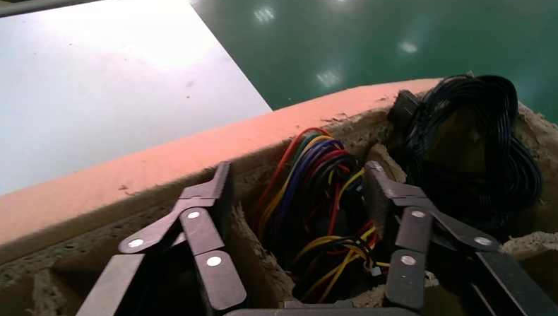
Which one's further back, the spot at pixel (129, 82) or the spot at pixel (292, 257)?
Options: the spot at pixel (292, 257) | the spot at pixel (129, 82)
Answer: the spot at pixel (129, 82)
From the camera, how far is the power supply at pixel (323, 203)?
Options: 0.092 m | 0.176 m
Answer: 0.176 m
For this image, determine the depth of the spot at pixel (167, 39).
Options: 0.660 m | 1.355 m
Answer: 0.660 m
